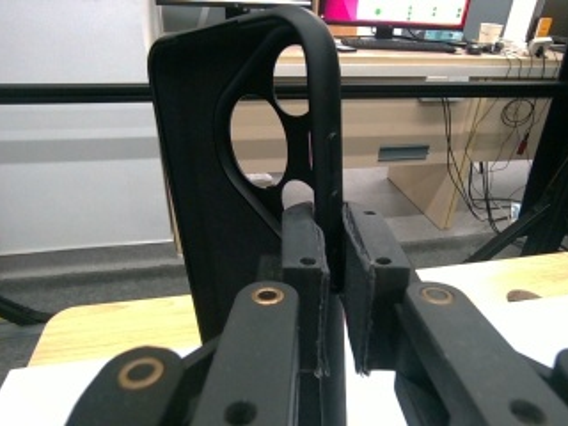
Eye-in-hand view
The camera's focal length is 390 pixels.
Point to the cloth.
not in view
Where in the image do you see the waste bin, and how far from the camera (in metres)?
waste bin not found
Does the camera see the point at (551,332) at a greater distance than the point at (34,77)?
no
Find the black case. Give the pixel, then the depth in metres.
(251,149), 1.40 m
